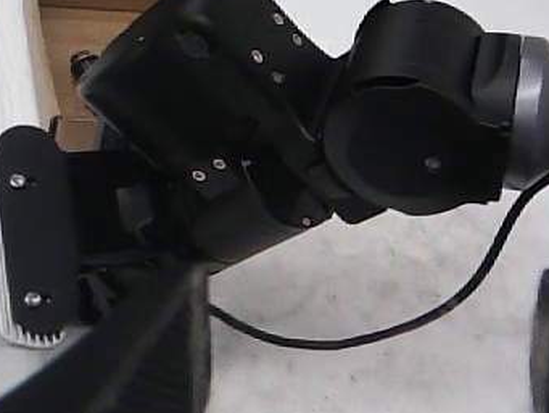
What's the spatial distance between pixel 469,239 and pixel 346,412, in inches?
I get 6.9 in.

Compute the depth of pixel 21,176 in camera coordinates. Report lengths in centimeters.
Somewhere near 30.9 cm.

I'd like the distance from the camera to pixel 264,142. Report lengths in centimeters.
Approximately 30.4 cm.

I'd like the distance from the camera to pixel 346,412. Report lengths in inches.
Roughly 18.3 in.

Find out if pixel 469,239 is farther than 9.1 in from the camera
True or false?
True

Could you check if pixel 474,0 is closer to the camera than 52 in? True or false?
True

